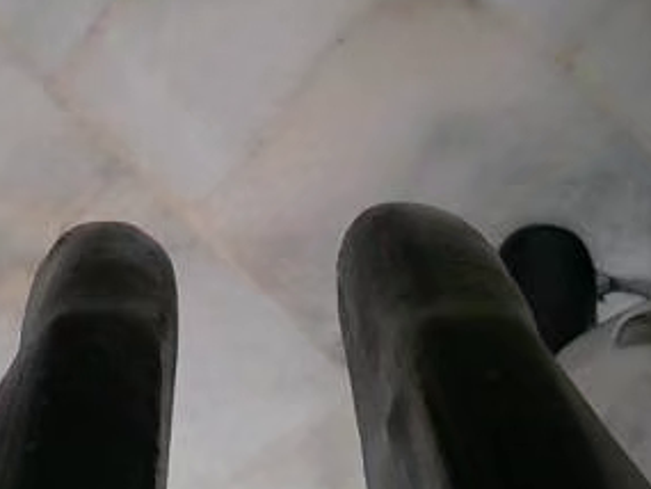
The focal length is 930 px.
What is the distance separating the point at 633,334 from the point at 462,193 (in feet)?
0.915

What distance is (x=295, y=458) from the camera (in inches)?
25.57

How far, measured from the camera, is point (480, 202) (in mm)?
639

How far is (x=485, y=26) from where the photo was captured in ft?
2.089

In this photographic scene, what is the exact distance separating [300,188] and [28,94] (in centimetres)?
20.8

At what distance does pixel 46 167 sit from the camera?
25.33 inches

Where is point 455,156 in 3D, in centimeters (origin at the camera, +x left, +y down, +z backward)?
(-8.6, -6.0, -63.8)

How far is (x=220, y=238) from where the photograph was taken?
644 millimetres

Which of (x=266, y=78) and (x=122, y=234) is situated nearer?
(x=122, y=234)

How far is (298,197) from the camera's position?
0.642 metres

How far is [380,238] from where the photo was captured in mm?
94

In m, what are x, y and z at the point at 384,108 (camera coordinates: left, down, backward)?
(-0.039, -0.094, -0.638)

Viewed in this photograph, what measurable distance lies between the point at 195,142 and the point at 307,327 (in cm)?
15.1

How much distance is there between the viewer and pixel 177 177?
2.108 feet

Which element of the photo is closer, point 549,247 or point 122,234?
point 122,234

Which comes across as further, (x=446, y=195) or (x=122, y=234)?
(x=446, y=195)

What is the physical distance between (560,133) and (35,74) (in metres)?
0.368

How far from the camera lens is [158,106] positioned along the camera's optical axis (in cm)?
64.1

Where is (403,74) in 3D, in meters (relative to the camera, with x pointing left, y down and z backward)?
(-0.052, -0.117, -0.637)

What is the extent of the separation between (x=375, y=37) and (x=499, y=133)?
0.347 ft

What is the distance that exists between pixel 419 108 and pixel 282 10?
11.7 centimetres
